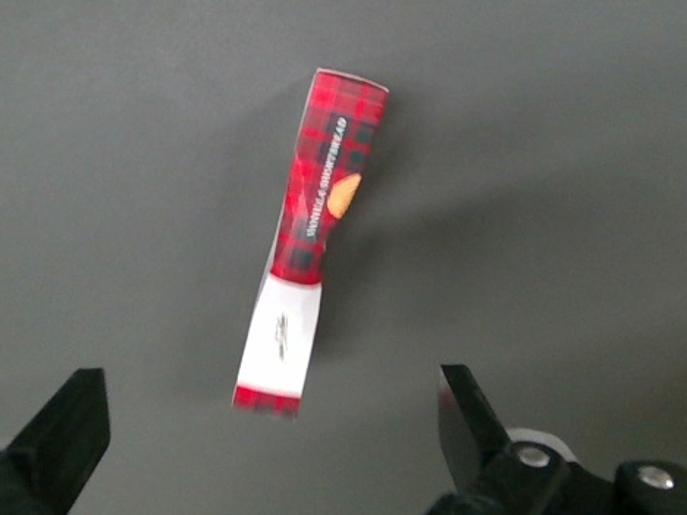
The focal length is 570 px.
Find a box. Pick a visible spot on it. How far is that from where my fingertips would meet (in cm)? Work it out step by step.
Where the fingertips would meet: pixel (268, 370), depth ≈ 16.3 cm
Box: pixel (310, 239), depth ≈ 32.6 cm
Forward = object depth − fingertip depth = 32.6 − 16.3 = 16.3 cm
Right of the fingertips ≈ 1.2 cm
Down from the fingertips ≈ -2.3 cm
Distance = √(forward² + right² + down²) = √(16.3² + 1.2² + (-2.3)²) = 16.5 cm
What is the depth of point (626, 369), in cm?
45.7
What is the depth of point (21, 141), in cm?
41.2
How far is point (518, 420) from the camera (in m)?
0.47
